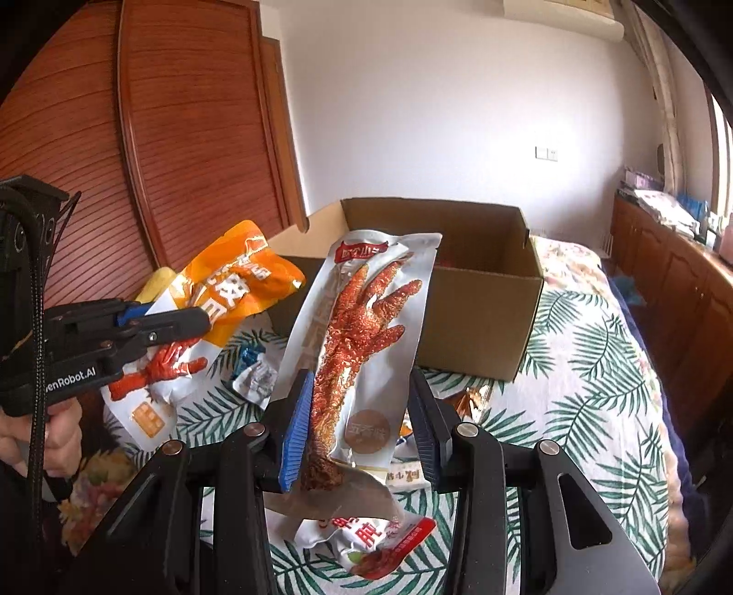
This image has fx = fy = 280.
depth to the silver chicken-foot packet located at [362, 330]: 0.130 m
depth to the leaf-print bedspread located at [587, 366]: 0.241 m
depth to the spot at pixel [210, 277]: 0.163 m
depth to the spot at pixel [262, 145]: 1.085 m
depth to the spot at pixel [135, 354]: 0.109 m
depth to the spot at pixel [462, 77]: 1.335 m
